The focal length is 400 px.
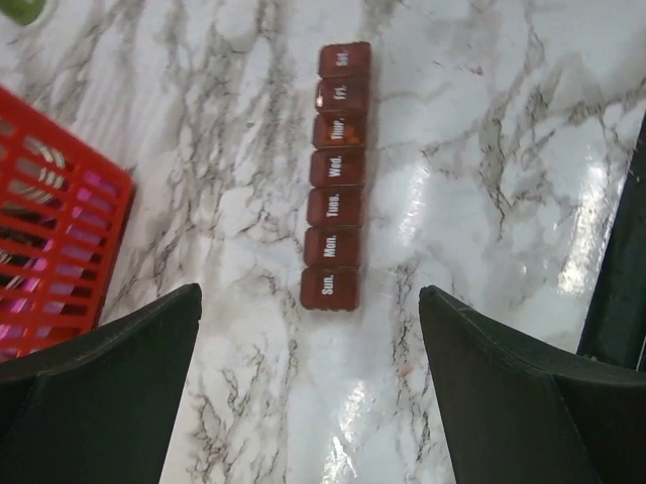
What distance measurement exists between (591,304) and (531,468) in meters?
0.207

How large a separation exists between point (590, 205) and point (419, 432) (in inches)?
7.12

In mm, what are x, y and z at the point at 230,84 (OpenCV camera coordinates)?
(-84, -144, 349)

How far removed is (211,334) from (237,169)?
0.135 m

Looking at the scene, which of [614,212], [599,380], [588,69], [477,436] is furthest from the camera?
[588,69]

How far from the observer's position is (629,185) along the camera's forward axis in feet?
0.805

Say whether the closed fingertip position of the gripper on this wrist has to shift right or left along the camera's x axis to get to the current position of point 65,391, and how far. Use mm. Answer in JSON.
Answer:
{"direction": "left", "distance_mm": 42}

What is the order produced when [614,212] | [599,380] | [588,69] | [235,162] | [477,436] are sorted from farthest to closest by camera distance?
[235,162] → [588,69] → [614,212] → [477,436] → [599,380]

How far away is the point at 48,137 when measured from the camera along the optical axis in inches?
10.31

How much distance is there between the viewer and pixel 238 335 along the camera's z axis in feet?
0.983

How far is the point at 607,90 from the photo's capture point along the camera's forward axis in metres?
0.259

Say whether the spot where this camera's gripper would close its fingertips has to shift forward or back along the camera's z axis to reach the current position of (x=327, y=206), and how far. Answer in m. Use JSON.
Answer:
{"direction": "forward", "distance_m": 0.125}

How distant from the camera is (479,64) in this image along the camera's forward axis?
0.942 ft

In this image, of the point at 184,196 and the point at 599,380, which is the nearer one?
the point at 599,380

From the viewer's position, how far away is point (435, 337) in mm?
128

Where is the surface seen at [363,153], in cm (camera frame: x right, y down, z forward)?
(2.7, -6.5, 27.7)

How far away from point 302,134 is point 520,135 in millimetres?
161

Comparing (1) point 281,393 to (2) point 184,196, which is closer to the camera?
(1) point 281,393

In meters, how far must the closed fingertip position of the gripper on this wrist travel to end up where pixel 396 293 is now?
0.135

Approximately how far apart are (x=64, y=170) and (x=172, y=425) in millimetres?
233

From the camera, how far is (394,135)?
295mm

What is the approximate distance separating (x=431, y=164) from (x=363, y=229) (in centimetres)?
6.7

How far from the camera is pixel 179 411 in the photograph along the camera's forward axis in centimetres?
30.1

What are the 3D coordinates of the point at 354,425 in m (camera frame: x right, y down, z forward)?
(0.019, 0.119, 0.263)

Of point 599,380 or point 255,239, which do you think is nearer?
point 599,380

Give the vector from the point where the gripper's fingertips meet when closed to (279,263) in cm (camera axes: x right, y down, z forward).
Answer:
(-2.9, -0.6, 15.2)

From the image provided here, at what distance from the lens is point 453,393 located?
0.110 meters
